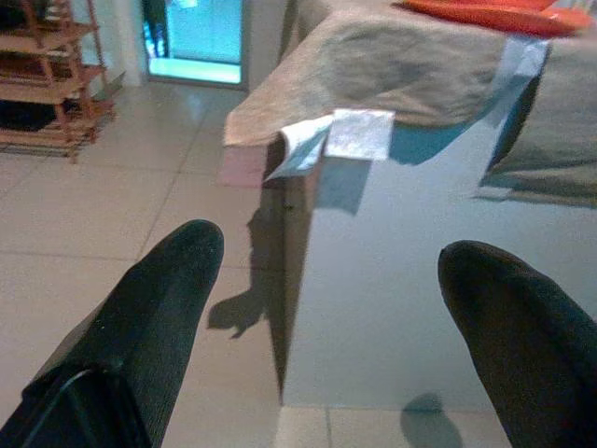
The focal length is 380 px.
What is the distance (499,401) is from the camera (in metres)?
0.08

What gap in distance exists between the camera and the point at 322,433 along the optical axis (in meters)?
0.80

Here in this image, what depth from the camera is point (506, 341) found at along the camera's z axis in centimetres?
7.5

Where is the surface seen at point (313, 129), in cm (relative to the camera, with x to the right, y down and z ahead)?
(1.2, -9.5, 38.5)

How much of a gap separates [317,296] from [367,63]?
368 millimetres

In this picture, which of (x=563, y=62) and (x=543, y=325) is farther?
(x=563, y=62)

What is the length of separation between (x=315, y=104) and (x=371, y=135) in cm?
7.2

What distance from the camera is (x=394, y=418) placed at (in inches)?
33.36

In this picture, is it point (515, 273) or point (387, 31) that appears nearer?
point (515, 273)

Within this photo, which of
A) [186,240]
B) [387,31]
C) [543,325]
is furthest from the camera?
[387,31]

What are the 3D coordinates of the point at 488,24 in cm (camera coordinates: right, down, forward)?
(18.4, -19.6, 37.4)

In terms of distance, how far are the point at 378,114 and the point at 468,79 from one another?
9.6cm

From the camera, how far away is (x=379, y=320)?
0.66 metres

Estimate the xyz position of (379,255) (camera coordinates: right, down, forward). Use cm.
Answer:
(11.4, 4.7, 56.5)

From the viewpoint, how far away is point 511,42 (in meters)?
0.37

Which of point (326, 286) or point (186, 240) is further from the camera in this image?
point (326, 286)

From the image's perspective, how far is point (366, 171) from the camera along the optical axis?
0.48 metres

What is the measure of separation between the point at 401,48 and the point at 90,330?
0.39 m

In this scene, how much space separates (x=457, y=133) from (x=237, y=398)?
0.71 meters

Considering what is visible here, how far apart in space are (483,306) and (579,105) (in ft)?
1.46

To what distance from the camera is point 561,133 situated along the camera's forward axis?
429 mm

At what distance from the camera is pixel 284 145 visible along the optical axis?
14.69 inches

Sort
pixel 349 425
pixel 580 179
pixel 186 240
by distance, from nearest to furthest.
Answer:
pixel 186 240
pixel 580 179
pixel 349 425
